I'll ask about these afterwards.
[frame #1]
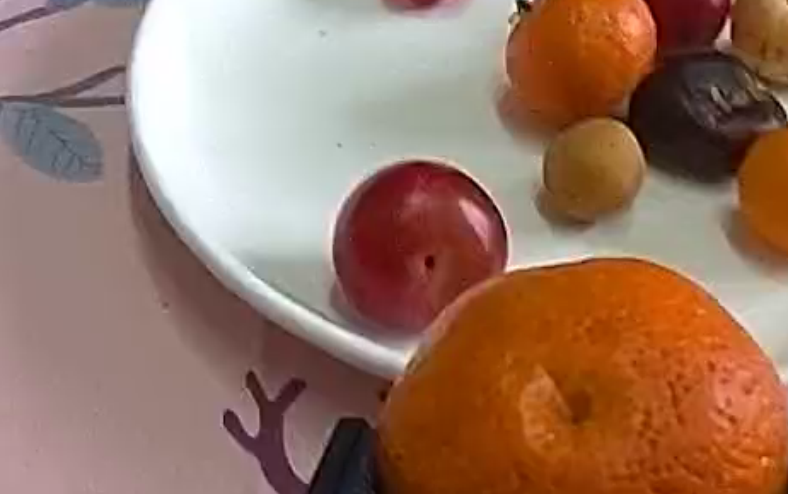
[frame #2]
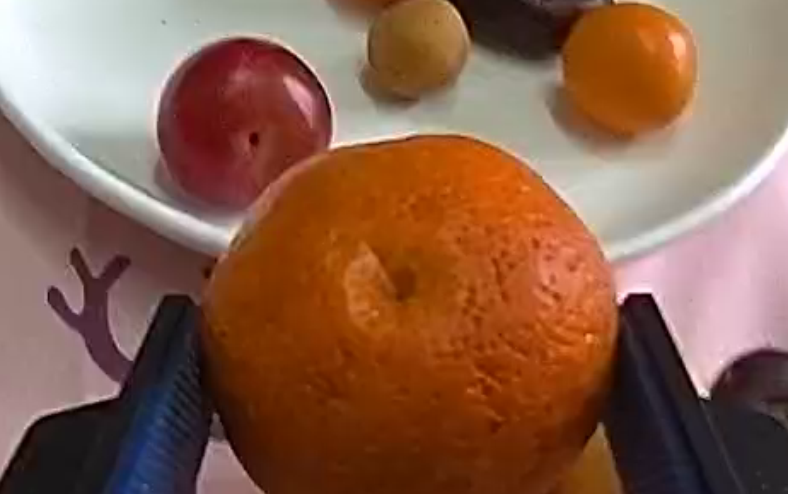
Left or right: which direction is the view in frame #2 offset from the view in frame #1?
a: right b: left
a

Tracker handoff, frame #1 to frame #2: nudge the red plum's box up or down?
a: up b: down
a

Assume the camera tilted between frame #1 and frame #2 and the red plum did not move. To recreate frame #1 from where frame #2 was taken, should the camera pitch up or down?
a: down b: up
b

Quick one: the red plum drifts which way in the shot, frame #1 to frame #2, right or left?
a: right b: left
b

